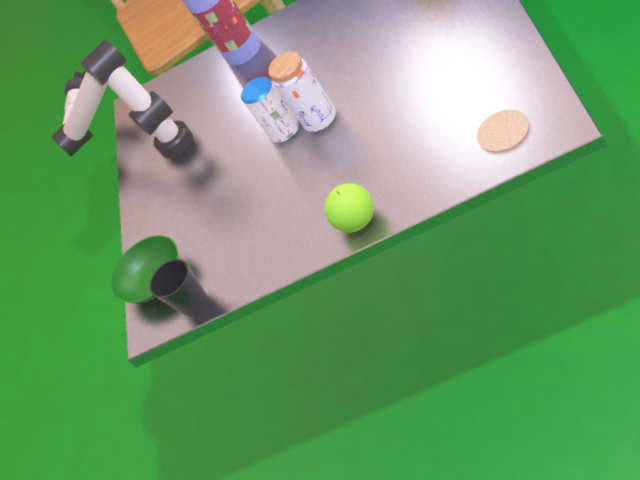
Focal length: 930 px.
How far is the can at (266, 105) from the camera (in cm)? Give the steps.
True size: about 13.0 cm
Endpoints: (250, 82), (290, 137)
Size in the image = sqrt((290 - 250)^2 + (137 - 82)^2) = 68 px
Distance from the camera = focal length * true size / size in the image = 930 * 13.0 / 68 = 177.8 cm
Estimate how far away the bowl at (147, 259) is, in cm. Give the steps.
True size: about 14.3 cm
Endpoints: (123, 301), (162, 235)
Size in the image = sqrt((162 - 123)^2 + (301 - 235)^2) = 77 px
Distance from the camera = focal length * true size / size in the image = 930 * 14.3 / 77 = 172.7 cm
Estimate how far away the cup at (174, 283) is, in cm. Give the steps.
True size: about 10.5 cm
Endpoints: (159, 268), (201, 310)
Size in the image = sqrt((201 - 159)^2 + (310 - 268)^2) = 59 px
Distance from the camera = focal length * true size / size in the image = 930 * 10.5 / 59 = 165.5 cm
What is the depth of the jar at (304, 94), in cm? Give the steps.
True size: about 16.0 cm
Endpoints: (278, 56), (325, 126)
Size in the image = sqrt((325 - 278)^2 + (126 - 56)^2) = 84 px
Distance from the camera = focal length * true size / size in the image = 930 * 16.0 / 84 = 177.1 cm
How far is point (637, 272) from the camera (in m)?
2.083
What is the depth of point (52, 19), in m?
4.048
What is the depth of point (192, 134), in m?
1.943
